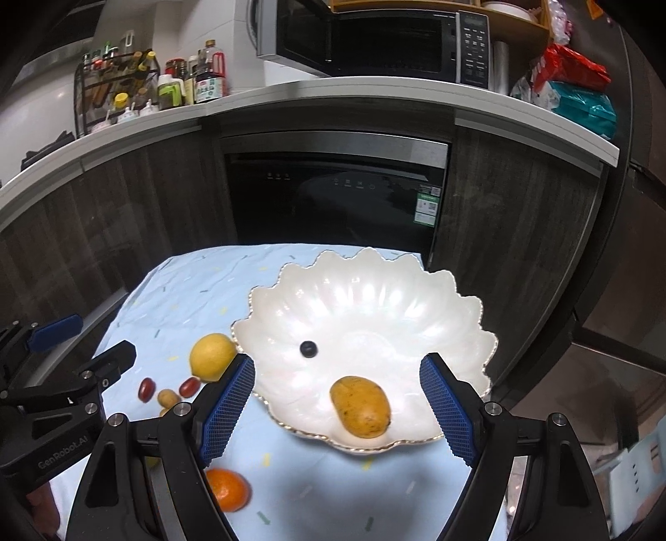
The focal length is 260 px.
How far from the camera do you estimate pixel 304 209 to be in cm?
61.2

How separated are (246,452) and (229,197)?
0.70 metres

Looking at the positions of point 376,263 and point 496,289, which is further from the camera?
point 496,289

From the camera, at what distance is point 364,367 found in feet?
0.94

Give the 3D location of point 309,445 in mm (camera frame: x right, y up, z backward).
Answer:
(-28, -157, -218)

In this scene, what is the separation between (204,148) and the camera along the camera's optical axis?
58.6 centimetres

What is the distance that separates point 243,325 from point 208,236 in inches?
22.93

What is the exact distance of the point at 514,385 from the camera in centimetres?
54.7

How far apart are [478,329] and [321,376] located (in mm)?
186

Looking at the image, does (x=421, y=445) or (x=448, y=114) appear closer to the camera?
(x=421, y=445)

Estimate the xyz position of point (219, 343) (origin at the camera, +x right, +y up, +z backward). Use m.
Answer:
(-0.131, -0.064, -0.260)

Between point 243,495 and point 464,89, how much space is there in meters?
0.59

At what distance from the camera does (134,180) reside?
43.0 cm

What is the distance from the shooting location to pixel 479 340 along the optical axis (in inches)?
9.70

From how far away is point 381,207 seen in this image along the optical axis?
0.52 meters

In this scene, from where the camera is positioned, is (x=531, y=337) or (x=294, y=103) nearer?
(x=294, y=103)

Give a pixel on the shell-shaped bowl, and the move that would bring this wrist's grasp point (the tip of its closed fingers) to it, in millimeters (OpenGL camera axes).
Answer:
(441, 316), offset (135, -3, -183)

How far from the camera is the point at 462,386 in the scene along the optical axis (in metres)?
0.08

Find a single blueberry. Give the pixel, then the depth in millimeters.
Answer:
(308,348), 295 millimeters

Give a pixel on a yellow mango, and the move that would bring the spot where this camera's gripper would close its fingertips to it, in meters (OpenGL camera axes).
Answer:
[361,407], offset (0.020, -0.069, -0.077)
